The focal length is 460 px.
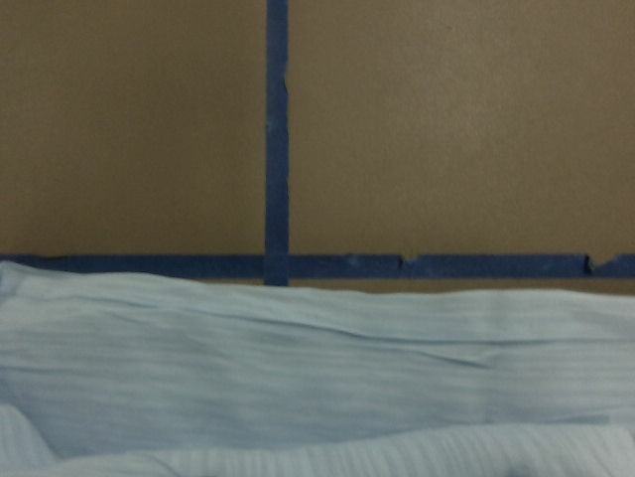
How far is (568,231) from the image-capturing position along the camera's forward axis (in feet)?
0.602

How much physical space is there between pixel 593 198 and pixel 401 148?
8.0 cm

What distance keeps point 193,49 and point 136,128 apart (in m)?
0.045

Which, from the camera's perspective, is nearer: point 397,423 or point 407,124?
point 397,423

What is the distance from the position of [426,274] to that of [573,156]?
8.1 cm

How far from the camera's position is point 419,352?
0.548ft

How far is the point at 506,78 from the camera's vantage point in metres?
0.200

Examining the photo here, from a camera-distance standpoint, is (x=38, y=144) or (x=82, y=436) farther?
(x=38, y=144)

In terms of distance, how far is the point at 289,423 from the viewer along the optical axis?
6.51 inches

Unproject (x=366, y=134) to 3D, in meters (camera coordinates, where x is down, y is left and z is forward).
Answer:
(-0.043, -0.020, 0.195)

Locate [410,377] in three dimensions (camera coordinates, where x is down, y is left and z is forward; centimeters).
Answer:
(5.0, -3.3, 16.6)

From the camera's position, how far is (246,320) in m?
0.174

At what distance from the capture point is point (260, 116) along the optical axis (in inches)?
7.76

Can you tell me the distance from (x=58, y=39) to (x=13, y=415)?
16.0 centimetres

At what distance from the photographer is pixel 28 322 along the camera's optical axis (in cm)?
16.8

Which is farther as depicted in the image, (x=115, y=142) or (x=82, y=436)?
(x=115, y=142)

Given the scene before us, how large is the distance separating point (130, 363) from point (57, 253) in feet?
0.185

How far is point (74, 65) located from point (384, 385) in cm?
18.9

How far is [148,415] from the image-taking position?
16.5cm

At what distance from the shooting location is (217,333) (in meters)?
0.173

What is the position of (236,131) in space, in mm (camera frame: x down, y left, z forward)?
(-45, 35, 195)
